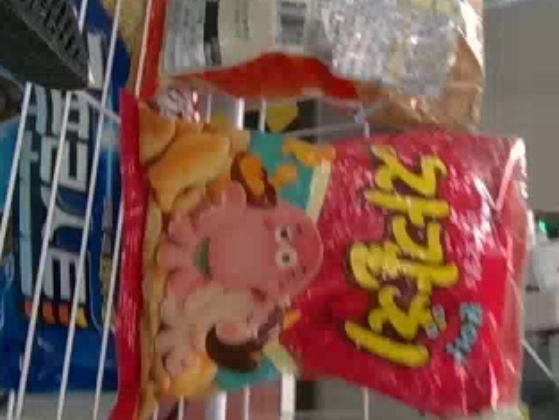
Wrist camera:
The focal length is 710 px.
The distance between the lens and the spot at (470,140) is 39 centimeters.
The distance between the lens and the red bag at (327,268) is 33 centimeters.
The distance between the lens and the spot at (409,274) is 33 centimeters.
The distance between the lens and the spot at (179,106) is 47 centimeters.
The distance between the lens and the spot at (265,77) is 43 centimeters.
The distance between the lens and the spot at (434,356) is 33 centimeters.
